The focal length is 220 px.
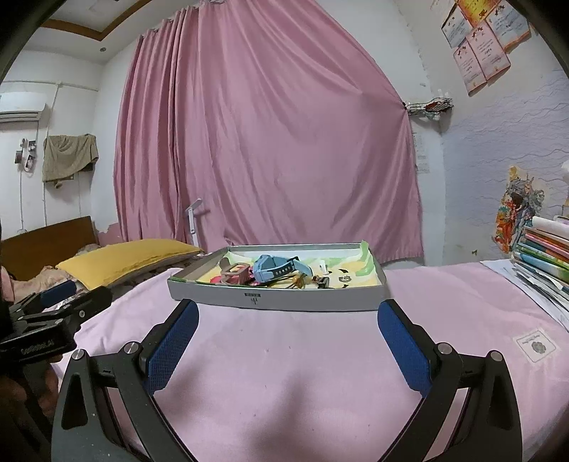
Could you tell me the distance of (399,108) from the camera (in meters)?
1.040

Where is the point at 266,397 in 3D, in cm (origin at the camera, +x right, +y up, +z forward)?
(-1.7, -13.4, 15.0)

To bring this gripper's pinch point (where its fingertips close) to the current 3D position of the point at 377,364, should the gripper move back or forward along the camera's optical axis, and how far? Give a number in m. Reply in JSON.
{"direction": "forward", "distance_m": 0.044}

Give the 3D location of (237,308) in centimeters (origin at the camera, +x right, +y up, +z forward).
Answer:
(-7.3, -10.1, 30.7)

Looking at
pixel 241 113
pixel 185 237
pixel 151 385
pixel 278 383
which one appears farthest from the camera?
pixel 185 237

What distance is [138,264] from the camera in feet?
2.111

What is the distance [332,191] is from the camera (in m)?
1.280

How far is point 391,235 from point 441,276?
992 mm

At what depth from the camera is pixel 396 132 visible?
3.593 ft

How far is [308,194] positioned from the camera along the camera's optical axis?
132.5 cm

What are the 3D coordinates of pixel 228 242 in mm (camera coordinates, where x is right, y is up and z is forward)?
(-407, -17, 1513)

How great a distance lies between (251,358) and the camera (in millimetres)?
203

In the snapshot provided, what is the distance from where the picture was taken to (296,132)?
1.243 metres

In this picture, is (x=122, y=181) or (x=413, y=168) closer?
(x=413, y=168)

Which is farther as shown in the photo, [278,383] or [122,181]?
[122,181]

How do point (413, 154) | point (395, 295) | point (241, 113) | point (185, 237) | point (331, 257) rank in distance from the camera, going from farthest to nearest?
point (185, 237), point (241, 113), point (413, 154), point (331, 257), point (395, 295)

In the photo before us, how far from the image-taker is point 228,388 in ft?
0.526

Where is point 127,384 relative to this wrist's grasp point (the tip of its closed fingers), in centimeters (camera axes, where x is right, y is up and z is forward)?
(-5.2, -1.0, -8.5)

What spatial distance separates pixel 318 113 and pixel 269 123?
1.077 feet

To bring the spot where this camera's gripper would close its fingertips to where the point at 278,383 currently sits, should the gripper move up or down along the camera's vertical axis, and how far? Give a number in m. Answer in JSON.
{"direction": "down", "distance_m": 0.093}

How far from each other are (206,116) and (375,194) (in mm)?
1274

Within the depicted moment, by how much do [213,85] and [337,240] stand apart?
4.747 ft

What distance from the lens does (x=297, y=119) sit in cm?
121.3

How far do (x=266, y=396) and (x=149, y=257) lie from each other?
0.755 meters

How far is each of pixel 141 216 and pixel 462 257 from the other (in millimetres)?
2456

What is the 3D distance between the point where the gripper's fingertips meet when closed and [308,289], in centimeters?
14.9
